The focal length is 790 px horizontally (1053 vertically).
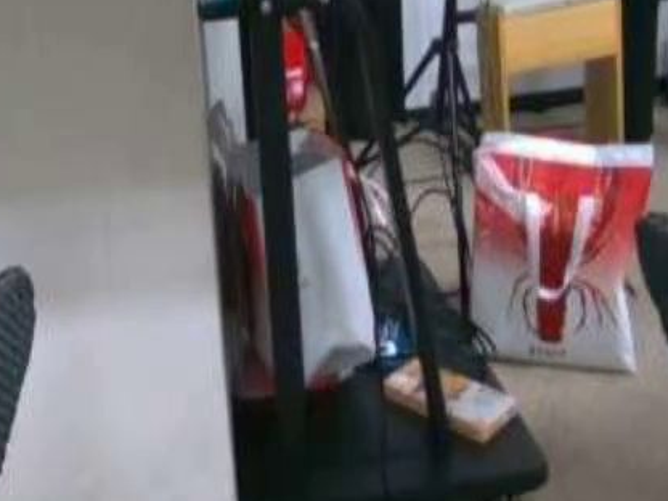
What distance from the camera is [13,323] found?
11.2cm

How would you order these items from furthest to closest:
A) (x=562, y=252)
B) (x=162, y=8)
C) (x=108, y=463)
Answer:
1. (x=562, y=252)
2. (x=108, y=463)
3. (x=162, y=8)

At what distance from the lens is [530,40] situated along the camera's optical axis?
2152 mm

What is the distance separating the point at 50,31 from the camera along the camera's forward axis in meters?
0.79

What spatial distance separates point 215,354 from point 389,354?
483 millimetres

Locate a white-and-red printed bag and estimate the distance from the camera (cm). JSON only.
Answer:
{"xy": [558, 248], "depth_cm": 137.1}

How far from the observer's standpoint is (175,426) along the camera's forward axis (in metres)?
0.92

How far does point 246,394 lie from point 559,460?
0.48 meters

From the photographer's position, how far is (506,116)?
2.18 metres

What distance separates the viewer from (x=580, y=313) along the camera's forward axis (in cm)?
139.7

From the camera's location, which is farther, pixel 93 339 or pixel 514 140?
pixel 514 140

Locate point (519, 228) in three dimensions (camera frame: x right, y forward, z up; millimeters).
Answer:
(319, 1391, 28)

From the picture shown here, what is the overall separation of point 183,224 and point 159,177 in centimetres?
4.8

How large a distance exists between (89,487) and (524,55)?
1.60m

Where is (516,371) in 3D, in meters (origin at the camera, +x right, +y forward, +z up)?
(0.323, 1.440, -0.163)

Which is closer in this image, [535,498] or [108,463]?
[108,463]

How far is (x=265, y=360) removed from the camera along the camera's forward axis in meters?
1.20

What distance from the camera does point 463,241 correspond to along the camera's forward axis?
1.61 metres
